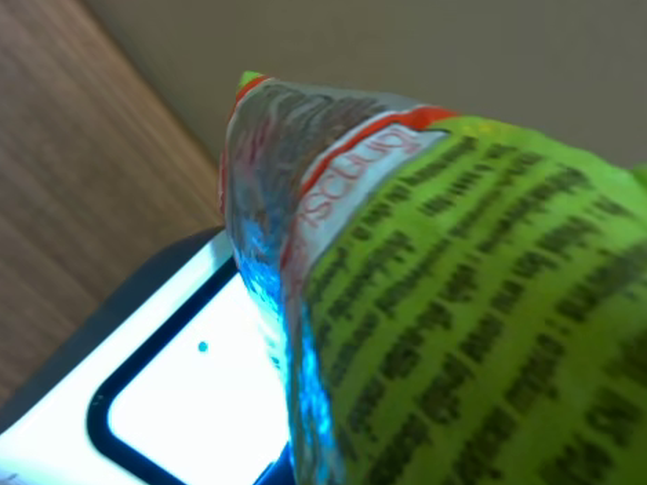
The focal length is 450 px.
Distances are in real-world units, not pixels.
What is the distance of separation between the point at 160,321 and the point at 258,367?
4.1 cm

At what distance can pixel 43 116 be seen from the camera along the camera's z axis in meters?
0.205

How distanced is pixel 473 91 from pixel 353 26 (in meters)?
0.055

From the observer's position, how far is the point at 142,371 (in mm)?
144

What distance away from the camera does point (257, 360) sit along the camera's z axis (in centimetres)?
16.7

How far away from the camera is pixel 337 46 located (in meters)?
0.187

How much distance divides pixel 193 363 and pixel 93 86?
14.9 centimetres

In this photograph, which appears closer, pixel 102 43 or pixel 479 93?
pixel 479 93

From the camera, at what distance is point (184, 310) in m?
0.151

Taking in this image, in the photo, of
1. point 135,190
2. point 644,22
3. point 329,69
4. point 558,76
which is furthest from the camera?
point 135,190

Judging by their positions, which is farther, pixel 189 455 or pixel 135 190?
pixel 135 190

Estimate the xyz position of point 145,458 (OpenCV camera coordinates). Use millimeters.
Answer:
(-55, 68, 145)

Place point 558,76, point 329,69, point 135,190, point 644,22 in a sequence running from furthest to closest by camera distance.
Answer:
1. point 135,190
2. point 329,69
3. point 558,76
4. point 644,22

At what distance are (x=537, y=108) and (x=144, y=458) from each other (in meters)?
0.183

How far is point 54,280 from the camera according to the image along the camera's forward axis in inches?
7.74

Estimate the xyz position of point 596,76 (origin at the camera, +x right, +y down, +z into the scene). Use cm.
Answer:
(9.6, -5.9, 14.8)

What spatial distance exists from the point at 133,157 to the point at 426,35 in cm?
15.1

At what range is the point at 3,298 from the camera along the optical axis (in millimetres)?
184

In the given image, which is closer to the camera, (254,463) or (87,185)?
(254,463)

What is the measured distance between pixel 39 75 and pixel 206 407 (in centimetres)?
16.3

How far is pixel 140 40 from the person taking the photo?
0.755 ft

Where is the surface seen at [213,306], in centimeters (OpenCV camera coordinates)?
(-3.7, 2.2, 15.6)

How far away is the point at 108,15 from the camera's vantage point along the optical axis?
0.228 metres
